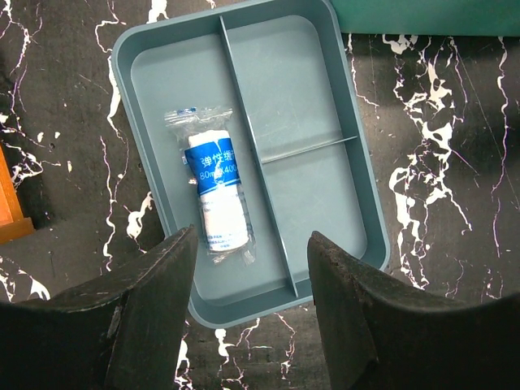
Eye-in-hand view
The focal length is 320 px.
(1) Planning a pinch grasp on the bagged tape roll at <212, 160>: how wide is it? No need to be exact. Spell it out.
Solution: Twenty-seven millimetres.
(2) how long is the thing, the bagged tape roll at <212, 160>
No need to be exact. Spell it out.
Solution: Eighty-three millimetres.
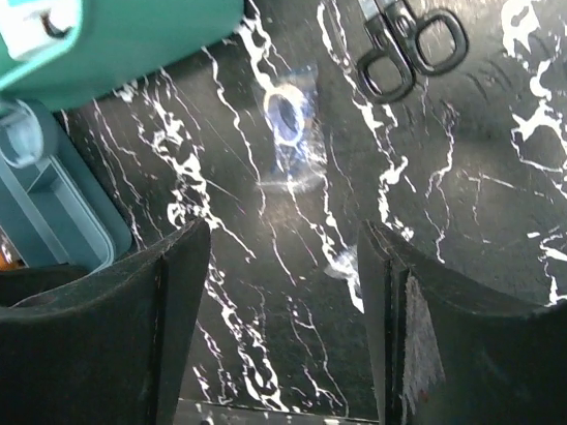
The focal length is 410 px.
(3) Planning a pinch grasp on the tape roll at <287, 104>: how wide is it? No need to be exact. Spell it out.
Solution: Twenty-nine millimetres.
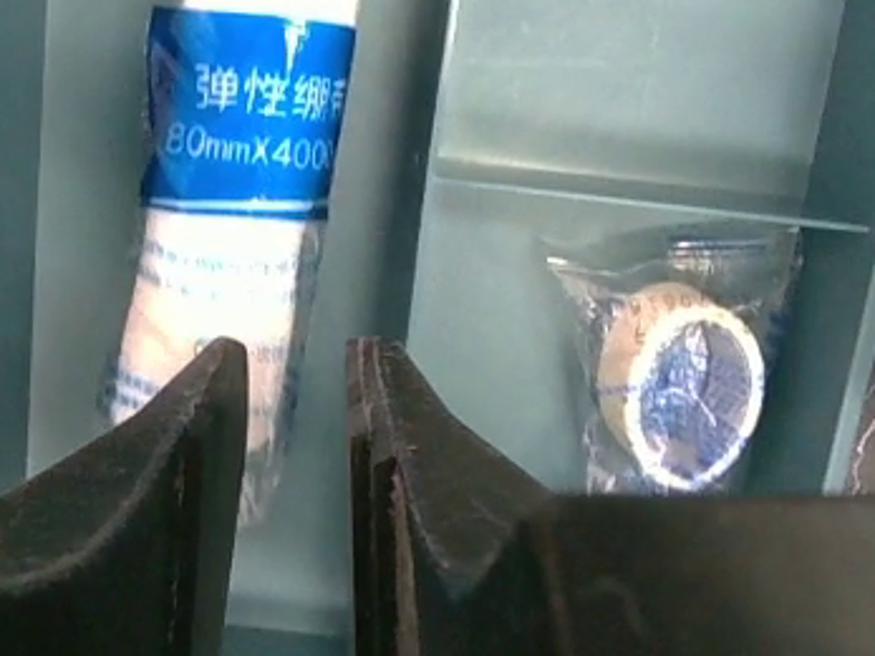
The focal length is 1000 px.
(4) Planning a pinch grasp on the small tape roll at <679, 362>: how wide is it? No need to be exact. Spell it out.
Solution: Thirty-one millimetres.
